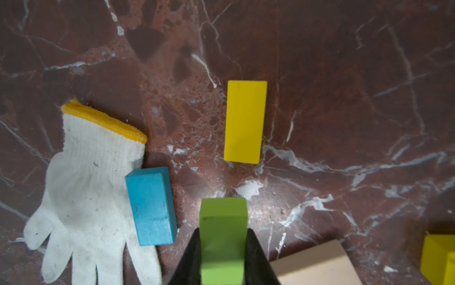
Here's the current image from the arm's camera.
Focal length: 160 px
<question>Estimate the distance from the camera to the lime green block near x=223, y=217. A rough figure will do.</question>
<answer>8 cm</answer>
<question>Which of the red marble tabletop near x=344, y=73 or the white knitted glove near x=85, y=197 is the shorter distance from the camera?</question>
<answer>The red marble tabletop</answer>
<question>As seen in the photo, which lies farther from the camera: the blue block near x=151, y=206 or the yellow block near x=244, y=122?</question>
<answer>The blue block</answer>
